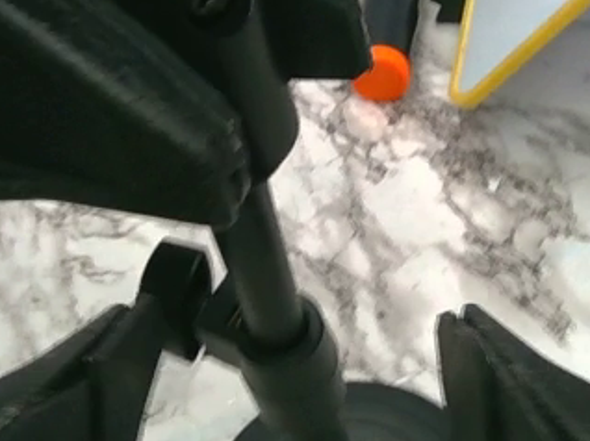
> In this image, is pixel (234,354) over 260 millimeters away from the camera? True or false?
false
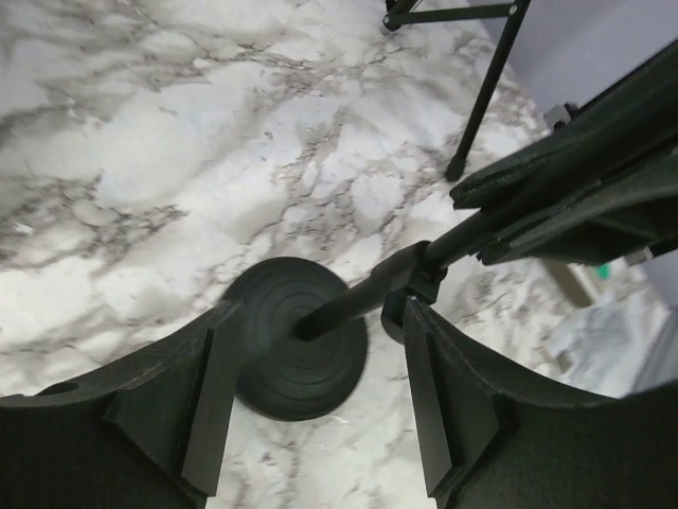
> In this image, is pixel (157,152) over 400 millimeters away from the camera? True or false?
false
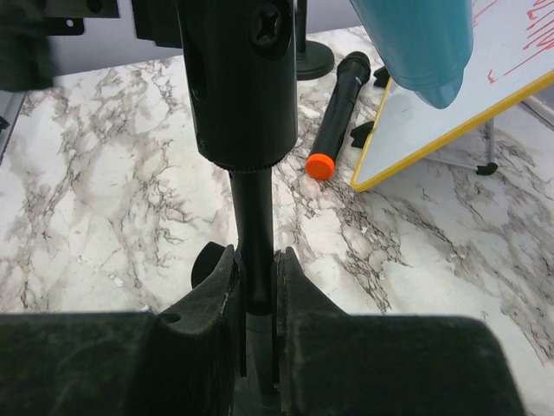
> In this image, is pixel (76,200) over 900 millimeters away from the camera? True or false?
false
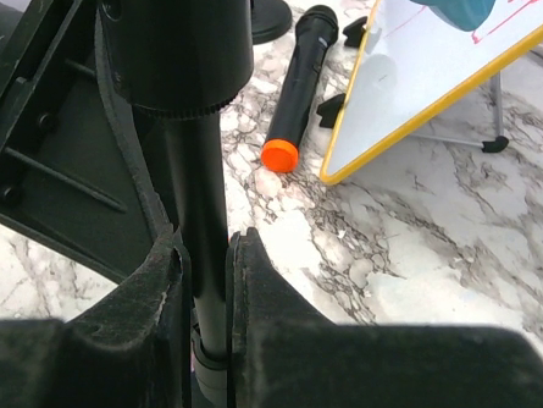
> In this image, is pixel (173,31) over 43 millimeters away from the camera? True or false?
true
